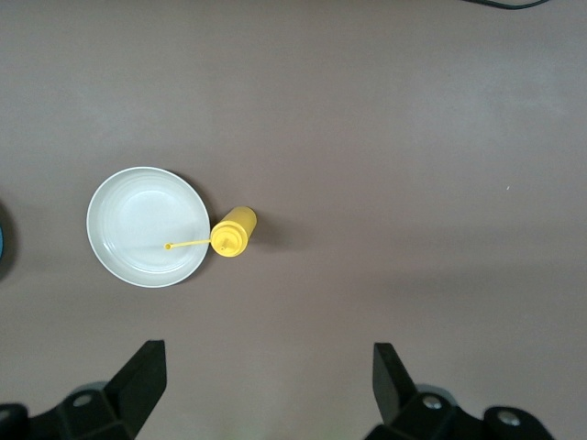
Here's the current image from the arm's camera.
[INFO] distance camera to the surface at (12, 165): 57.3 cm
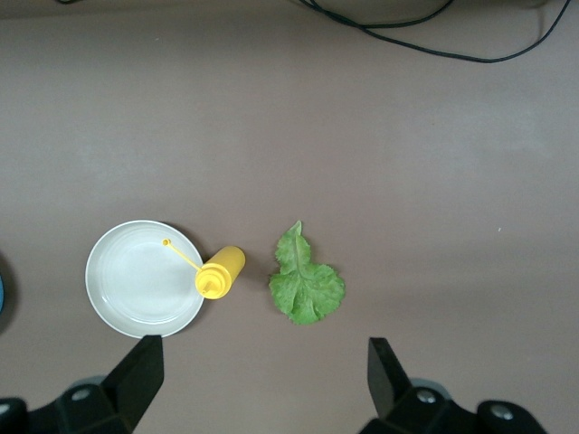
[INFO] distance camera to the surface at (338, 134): 56.8 cm
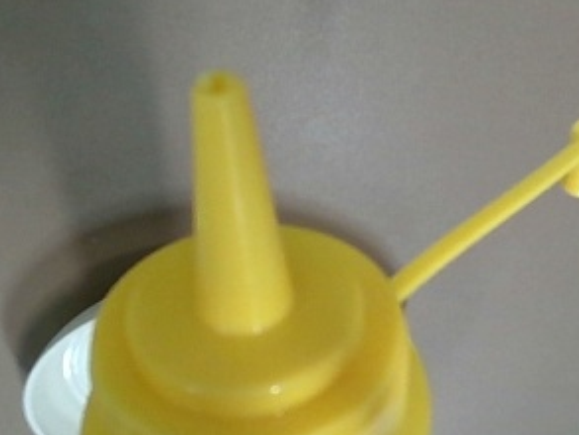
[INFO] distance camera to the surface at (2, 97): 28.3 cm
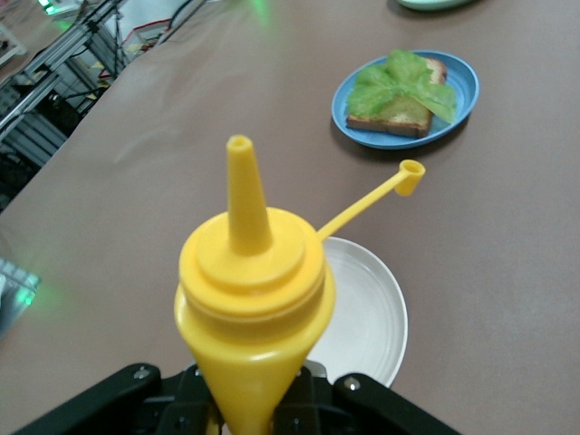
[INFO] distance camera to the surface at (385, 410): 9.6 cm
